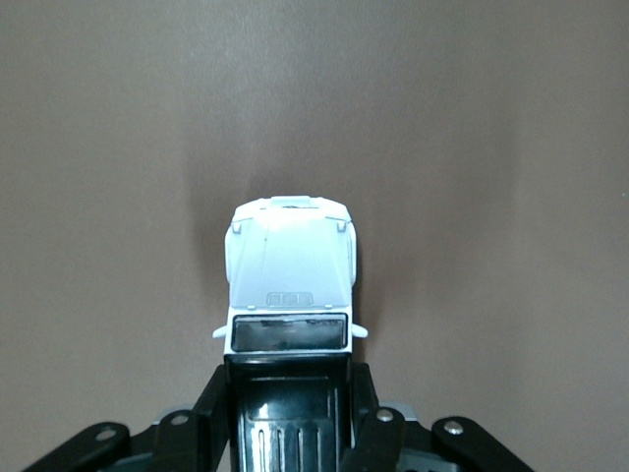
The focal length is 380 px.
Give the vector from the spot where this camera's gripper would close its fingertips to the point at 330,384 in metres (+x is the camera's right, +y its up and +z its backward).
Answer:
(0.015, 0.011, 0.029)

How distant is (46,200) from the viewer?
0.168 meters

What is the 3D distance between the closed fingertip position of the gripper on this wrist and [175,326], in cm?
6.1

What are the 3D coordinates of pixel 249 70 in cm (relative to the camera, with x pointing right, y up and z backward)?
(-2.9, 7.3, -16.3)

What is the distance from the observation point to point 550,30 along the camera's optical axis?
160 millimetres

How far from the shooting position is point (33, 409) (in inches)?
7.17

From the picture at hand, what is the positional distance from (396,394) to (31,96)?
0.693ft

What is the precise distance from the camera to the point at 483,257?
0.568 ft

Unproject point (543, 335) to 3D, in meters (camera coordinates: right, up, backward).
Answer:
(0.107, -0.045, -0.179)

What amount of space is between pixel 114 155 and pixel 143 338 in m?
0.084

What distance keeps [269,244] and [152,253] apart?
6.2 cm

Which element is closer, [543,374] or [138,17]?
[138,17]

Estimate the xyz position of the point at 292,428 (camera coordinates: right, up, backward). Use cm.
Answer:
(-0.9, -6.6, -13.3)

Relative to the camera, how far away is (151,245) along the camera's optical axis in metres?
0.171

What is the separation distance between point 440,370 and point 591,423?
0.262 ft

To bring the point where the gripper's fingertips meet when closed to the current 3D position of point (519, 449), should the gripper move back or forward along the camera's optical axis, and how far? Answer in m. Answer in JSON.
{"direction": "forward", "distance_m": 0.022}

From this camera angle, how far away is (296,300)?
0.474 ft

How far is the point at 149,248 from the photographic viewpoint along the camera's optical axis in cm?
17.2

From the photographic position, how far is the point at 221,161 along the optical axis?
16.8 centimetres

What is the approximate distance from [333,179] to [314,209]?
1.01 inches

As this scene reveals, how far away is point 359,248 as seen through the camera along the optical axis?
0.566 feet

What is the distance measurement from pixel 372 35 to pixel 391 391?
0.161 meters

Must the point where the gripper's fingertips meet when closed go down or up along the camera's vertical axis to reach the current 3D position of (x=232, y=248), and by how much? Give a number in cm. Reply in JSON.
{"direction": "up", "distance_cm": 5.9}
